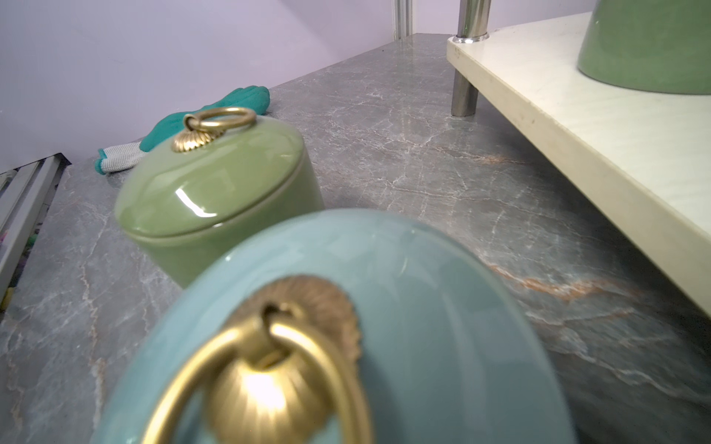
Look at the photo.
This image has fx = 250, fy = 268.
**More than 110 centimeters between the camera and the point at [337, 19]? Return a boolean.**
False

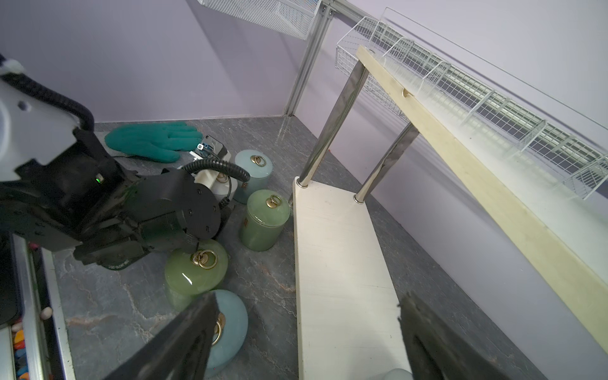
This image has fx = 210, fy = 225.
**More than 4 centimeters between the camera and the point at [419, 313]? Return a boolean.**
True

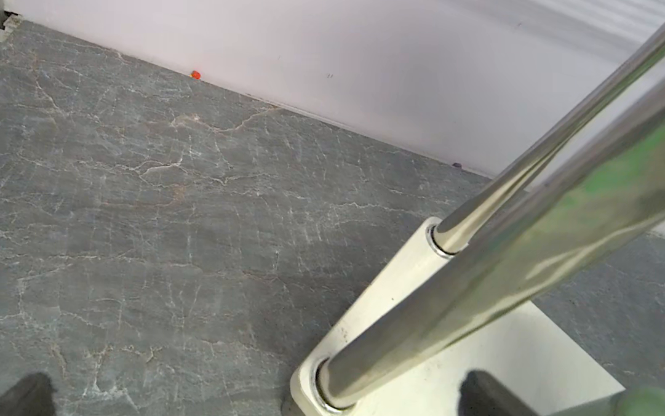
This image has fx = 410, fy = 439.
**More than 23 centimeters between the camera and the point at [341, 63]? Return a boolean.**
True

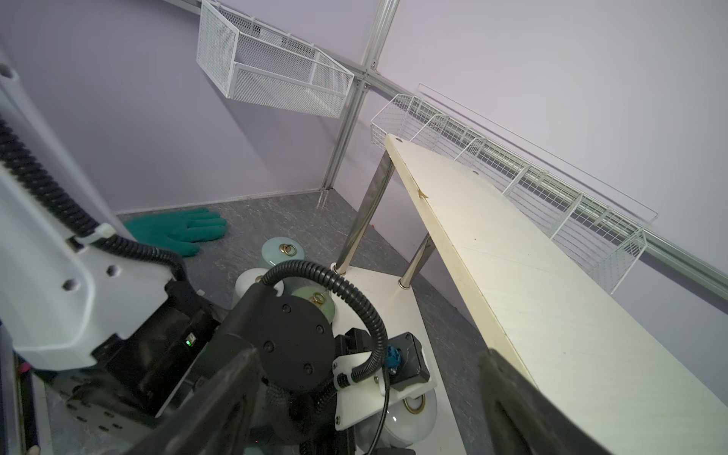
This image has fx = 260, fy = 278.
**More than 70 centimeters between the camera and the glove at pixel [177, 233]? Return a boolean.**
False

